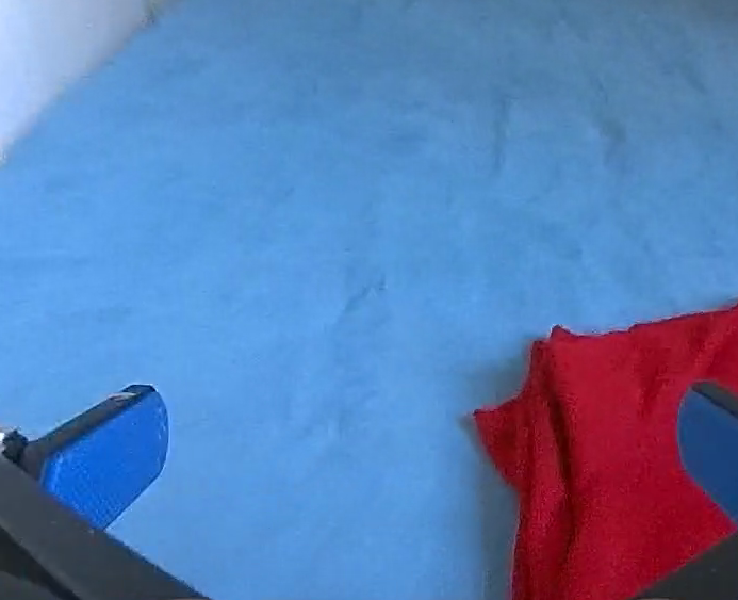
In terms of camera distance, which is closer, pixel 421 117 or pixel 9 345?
pixel 9 345

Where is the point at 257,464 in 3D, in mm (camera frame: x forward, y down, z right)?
(485, 103, -70)

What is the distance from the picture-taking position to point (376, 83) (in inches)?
36.27

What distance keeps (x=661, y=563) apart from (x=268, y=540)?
21.4 cm

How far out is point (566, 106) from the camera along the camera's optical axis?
0.818 metres

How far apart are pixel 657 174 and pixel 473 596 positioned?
45.1 cm

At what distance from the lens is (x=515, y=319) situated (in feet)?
1.827

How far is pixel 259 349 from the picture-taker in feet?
1.887

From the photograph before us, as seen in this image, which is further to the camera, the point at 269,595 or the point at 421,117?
the point at 421,117

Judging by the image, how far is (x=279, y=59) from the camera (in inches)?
40.43

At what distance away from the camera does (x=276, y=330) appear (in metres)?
0.590

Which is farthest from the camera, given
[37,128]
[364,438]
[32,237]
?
[37,128]

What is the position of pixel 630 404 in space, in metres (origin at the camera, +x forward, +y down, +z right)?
(0.439, 0.063, 0.151)

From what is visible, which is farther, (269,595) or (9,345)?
(9,345)

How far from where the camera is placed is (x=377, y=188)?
731mm

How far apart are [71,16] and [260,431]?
3.469ft

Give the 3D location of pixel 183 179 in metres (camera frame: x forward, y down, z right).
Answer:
(0.790, -0.121, -0.191)

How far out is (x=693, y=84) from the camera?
0.823 meters

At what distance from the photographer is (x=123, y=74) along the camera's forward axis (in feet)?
3.474

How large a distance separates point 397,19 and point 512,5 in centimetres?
17.7

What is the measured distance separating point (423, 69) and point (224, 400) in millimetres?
566

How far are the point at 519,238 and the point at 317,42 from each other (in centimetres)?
56.4

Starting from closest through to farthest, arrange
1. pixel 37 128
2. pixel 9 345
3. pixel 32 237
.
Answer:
pixel 9 345 < pixel 32 237 < pixel 37 128
